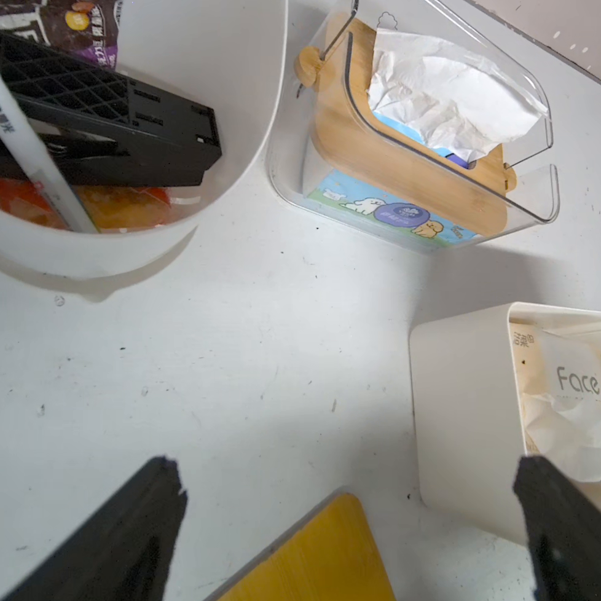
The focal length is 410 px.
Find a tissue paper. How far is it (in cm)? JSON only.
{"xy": [442, 90], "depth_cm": 26.0}
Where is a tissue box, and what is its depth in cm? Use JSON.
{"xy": [471, 438], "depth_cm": 25.8}
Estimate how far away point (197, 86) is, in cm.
20.4
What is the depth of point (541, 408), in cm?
27.8
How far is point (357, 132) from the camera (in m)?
0.253
